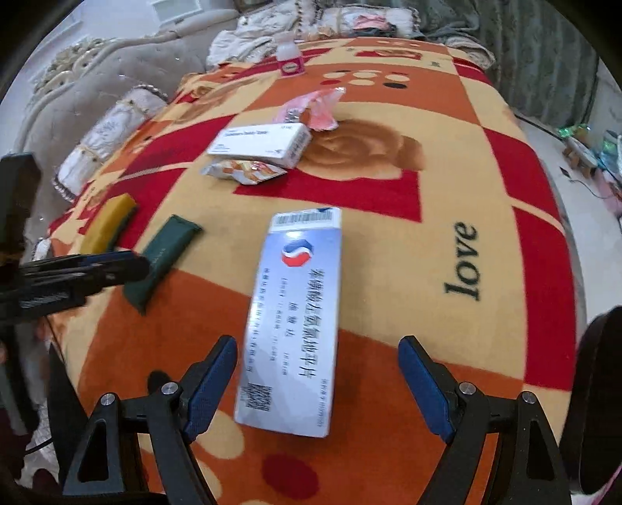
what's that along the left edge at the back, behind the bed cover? it's a padded, light grey headboard with a cushion leaning against it.
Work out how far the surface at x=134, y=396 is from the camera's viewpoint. ~12.8 cm.
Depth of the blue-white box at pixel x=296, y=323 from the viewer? ~11.2 cm.
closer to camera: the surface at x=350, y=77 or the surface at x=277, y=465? The surface at x=277, y=465.
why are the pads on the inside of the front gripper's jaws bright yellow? they're not yellow, the pads on those jaws are dark blue.
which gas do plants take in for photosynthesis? carbon dioxide
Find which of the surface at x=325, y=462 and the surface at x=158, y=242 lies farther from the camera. The surface at x=158, y=242.
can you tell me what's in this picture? a gripper's open jaws are over a bed with a colorful orange, red and cream cover, with a long white and blue box between them and some small packets, another box and a bottle farther back.
